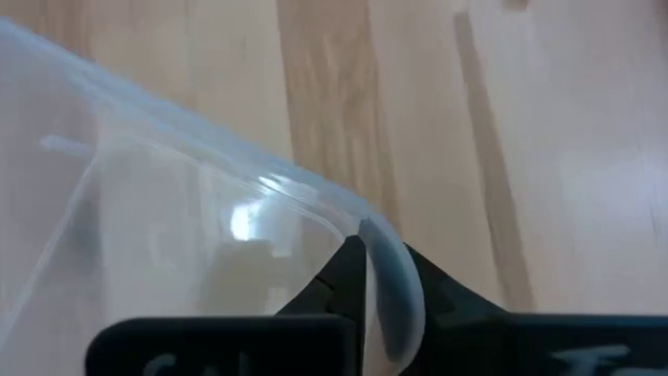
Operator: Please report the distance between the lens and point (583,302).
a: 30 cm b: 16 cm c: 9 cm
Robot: b: 16 cm
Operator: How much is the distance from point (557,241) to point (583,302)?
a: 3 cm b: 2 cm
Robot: a: 3 cm
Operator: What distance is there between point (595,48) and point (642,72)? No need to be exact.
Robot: 3 cm.
